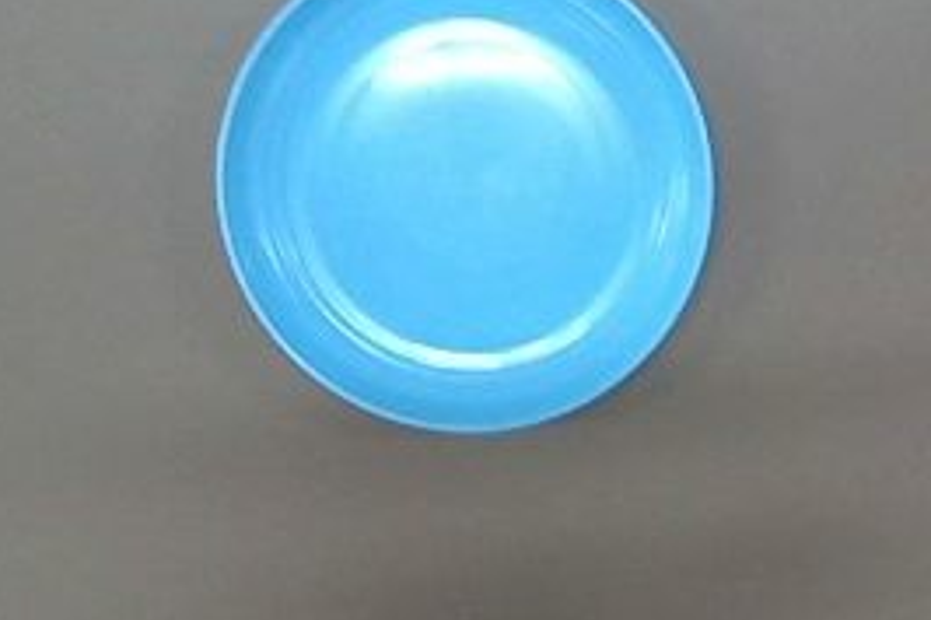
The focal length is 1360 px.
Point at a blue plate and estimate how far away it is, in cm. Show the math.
Pixel: (463, 183)
Edges: (215, 183), (715, 183)
Apparent size = 715 - 215 = 500 px
Actual size ≈ 19.9 cm
Distance = focal length × actual size / apparent size = 1360 × 19.9 / 500 = 54.1 cm
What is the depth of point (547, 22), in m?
0.54
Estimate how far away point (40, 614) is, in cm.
59.8
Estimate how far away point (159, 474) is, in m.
0.58
